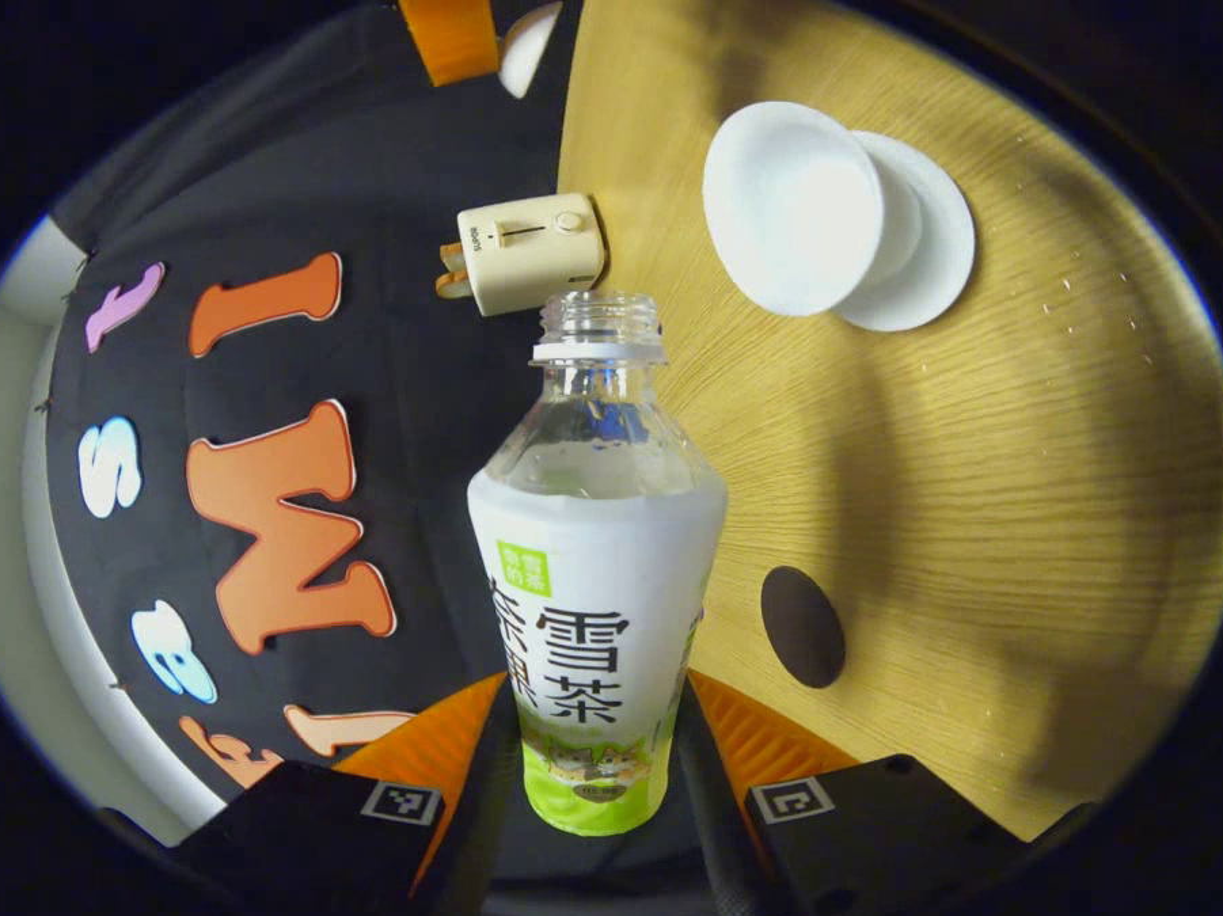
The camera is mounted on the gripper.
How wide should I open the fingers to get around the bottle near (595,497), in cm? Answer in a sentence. To fit around the bottle near (595,497), the fingers should spread 4.9 centimetres.
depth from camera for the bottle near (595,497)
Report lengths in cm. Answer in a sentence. Measured from the camera, the bottle near (595,497) is 7.8 centimetres away.
